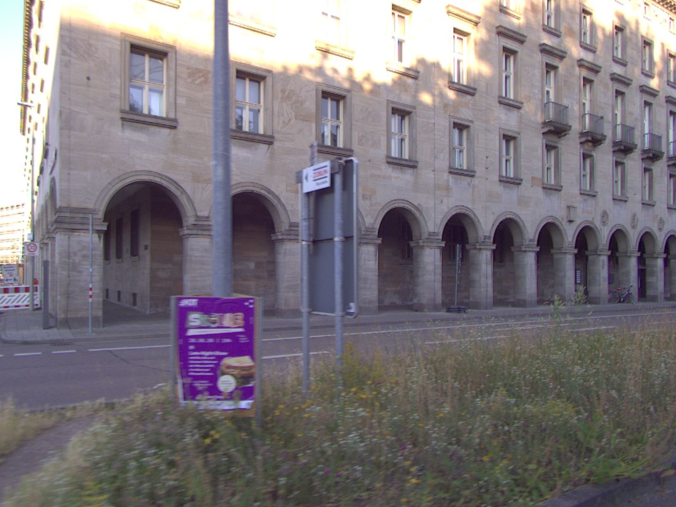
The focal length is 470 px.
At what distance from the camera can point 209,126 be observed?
379 centimetres

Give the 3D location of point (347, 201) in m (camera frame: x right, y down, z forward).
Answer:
(0.09, -0.48, 4.63)

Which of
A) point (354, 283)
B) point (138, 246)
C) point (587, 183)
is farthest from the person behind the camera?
point (587, 183)

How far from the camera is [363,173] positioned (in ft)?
65.3

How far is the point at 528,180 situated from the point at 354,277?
24341 millimetres

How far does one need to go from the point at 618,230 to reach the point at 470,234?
14.1 metres

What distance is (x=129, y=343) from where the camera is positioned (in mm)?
10356

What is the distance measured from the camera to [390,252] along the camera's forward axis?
83.0 feet

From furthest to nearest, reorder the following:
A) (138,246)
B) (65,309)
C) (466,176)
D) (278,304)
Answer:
(466,176), (138,246), (278,304), (65,309)

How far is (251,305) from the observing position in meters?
3.56

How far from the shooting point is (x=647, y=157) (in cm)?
3447

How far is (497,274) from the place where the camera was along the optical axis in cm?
3037

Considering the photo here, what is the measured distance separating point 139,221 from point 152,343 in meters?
10.1

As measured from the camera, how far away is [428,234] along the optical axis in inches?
864

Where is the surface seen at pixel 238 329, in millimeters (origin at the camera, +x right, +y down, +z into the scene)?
(-767, 560, 3571)

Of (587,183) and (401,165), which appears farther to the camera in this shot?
(587,183)

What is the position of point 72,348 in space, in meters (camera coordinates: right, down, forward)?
(-5.52, 1.89, 9.38)

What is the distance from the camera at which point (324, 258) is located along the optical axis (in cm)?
499

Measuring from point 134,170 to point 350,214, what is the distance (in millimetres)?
11911

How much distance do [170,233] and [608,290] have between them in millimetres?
27961

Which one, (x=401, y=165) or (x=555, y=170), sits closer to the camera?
(x=401, y=165)

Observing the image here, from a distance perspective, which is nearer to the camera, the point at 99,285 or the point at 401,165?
the point at 99,285

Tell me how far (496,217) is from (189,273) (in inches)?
633
